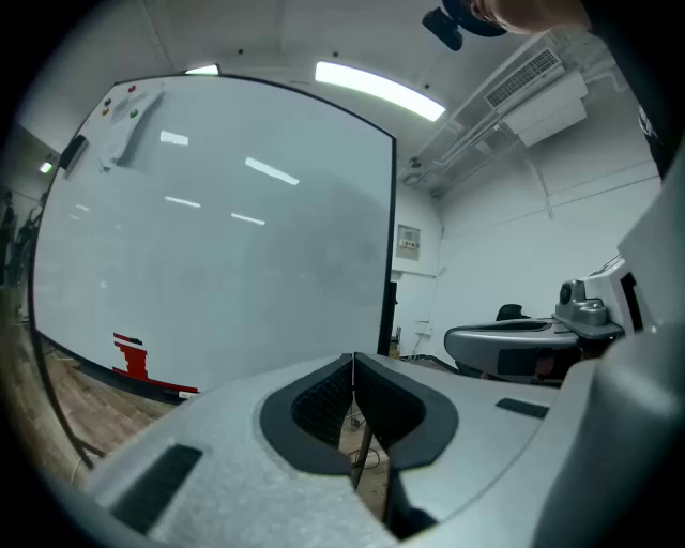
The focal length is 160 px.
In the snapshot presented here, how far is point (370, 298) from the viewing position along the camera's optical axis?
46.5cm

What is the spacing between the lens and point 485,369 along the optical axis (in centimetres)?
7.7

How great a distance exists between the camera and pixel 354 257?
44.0cm

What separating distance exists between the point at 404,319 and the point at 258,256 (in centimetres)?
258.0

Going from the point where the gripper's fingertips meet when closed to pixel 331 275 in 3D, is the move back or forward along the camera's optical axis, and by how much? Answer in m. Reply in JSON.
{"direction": "forward", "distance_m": 0.299}

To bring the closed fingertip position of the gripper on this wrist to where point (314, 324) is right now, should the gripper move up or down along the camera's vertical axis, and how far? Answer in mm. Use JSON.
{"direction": "down", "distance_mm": 75}

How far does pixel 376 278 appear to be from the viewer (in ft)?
1.55

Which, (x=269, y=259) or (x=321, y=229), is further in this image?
(x=321, y=229)

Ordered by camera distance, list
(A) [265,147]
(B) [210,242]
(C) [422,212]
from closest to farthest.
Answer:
(B) [210,242]
(A) [265,147]
(C) [422,212]

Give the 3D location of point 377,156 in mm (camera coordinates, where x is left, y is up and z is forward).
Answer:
(-101, 400, 480)

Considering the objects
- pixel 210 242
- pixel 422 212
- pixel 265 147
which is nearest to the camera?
pixel 210 242

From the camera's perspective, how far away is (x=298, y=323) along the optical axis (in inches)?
14.49

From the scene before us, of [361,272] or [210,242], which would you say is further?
[361,272]

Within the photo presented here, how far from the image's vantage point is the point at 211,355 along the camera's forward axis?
10.74 inches

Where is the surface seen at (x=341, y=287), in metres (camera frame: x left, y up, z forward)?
(0.015, -0.037, 0.422)

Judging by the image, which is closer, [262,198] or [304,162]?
[262,198]

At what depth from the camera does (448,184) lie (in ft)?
6.51

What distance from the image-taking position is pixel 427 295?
2.57 meters

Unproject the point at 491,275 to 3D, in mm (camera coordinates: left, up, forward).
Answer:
(-1651, -26, 1495)

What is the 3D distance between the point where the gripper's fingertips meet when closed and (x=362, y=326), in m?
0.36

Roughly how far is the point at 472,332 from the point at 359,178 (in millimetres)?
486

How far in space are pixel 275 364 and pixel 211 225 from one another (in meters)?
0.35

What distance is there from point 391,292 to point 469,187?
2275 mm

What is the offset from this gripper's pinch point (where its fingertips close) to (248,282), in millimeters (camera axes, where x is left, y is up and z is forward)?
(222, 34, 209)

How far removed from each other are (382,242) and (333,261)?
6.83 inches

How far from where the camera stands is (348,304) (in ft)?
1.41

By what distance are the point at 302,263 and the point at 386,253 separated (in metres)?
0.26
